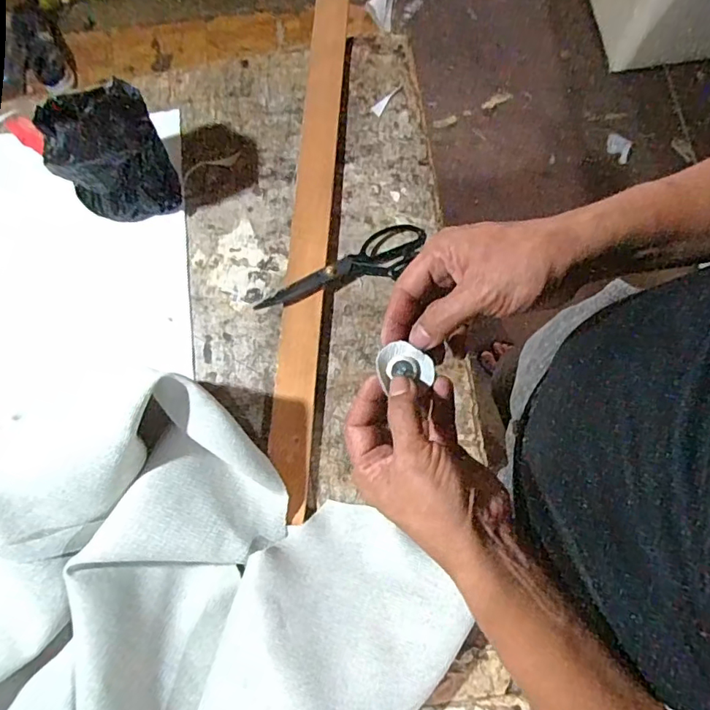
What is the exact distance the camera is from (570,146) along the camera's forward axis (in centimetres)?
146.8

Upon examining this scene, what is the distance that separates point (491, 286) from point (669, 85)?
160.4 cm

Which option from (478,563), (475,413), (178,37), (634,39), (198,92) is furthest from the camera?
(178,37)

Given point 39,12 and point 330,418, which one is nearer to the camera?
point 330,418

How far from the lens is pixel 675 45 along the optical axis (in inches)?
56.66

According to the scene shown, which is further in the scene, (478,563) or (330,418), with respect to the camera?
(330,418)

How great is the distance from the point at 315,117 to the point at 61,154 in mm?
310

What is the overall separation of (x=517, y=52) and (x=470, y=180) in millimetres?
433

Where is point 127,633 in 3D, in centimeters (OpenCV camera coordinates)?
(-22.9, 28.0, 52.6)

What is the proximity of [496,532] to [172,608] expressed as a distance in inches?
15.87

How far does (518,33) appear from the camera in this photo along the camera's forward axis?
154.5 centimetres

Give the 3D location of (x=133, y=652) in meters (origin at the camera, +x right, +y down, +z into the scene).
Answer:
(-0.222, 0.298, 0.524)

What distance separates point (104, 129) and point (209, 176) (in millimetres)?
163

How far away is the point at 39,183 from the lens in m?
0.717

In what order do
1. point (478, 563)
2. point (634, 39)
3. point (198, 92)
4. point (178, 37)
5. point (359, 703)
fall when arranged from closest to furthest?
point (478, 563)
point (359, 703)
point (198, 92)
point (634, 39)
point (178, 37)

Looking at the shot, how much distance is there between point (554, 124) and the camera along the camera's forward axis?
58.45 inches

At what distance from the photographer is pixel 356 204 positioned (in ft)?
2.200

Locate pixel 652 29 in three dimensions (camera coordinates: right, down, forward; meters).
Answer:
(0.787, -0.860, 1.384)

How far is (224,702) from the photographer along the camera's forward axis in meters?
0.480

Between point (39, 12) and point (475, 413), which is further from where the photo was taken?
point (39, 12)

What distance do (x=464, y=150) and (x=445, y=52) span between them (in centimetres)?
36.0

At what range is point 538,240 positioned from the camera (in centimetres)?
31.9

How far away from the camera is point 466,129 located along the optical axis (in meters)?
1.460
